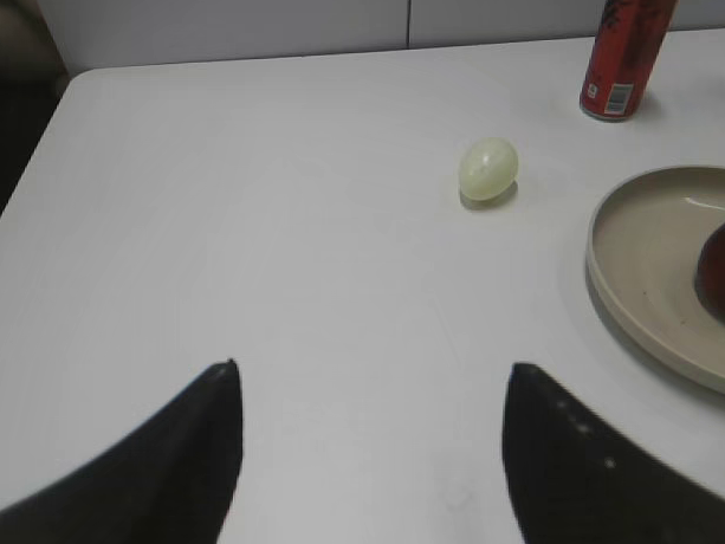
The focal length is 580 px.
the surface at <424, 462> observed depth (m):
0.334
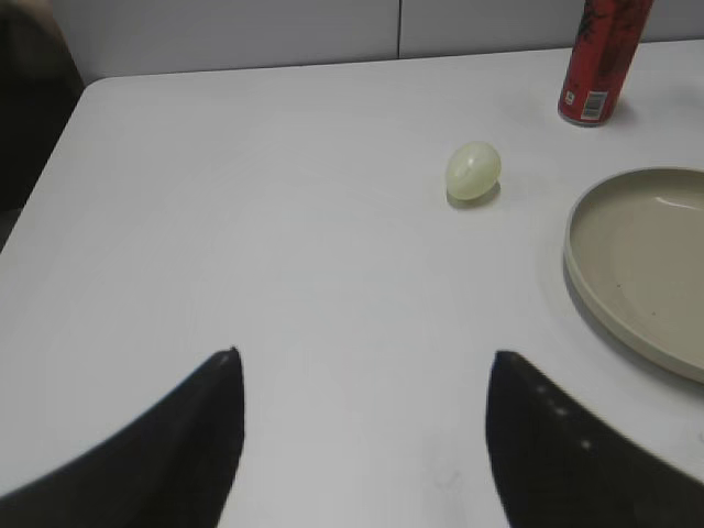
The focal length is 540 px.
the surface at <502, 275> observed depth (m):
0.415
